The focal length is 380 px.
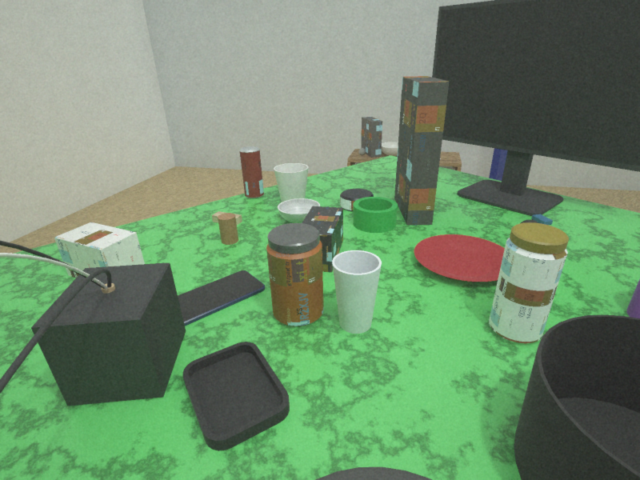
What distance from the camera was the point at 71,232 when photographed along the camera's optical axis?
0.678m

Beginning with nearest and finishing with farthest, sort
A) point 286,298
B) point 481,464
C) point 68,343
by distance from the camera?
point 481,464 < point 68,343 < point 286,298

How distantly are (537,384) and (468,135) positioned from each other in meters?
0.843

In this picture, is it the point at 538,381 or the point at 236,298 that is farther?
the point at 236,298

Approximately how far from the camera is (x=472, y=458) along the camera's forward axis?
368mm

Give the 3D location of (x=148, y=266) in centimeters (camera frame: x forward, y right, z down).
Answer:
(48.6, -22.1, 3.4)

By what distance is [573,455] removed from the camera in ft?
0.908

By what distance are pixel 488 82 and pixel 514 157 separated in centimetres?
19.7

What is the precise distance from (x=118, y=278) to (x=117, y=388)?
128mm

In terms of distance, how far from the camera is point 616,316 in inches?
14.83

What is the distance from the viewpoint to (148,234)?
85.3 cm

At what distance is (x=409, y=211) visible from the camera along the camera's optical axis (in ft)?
2.765

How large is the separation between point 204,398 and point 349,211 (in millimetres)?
602

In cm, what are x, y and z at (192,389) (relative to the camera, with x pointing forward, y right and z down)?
(43.3, -14.7, 17.2)

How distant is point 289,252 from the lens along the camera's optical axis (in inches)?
19.46

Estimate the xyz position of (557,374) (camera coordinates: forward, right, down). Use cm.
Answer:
(40.3, 25.4, 14.3)

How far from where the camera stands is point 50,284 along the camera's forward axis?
67.3cm

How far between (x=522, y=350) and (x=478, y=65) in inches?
29.53

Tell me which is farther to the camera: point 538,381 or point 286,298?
point 286,298

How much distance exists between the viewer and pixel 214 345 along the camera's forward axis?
20.52 inches

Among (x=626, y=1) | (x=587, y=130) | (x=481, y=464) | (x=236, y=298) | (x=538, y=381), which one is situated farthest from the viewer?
(x=587, y=130)

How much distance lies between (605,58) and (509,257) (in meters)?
0.584

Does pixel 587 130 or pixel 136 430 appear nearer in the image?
pixel 136 430
